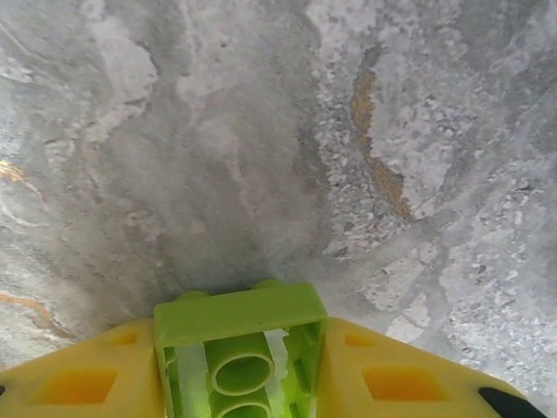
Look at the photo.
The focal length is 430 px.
the lime green brick near (240, 340) height off gripper centerline, wrist view (mm; use signs: + is down)	-9
